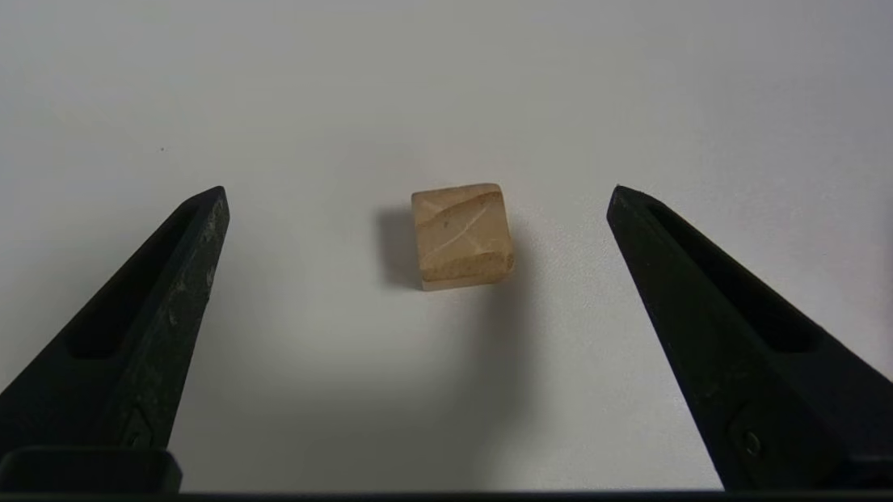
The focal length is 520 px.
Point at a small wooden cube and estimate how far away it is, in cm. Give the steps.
Pixel: (463, 238)
Opposite edges: (417, 242), (508, 230)
Span in the image = sqrt((508 - 417)^2 + (242 - 230)^2) = 92 px
True span: about 2.4 cm
Distance = focal length * true span / span in the image = 520 * 2.4 / 92 = 13.6 cm
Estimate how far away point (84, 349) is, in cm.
7.6
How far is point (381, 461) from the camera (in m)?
0.152
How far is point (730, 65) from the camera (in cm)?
17.0
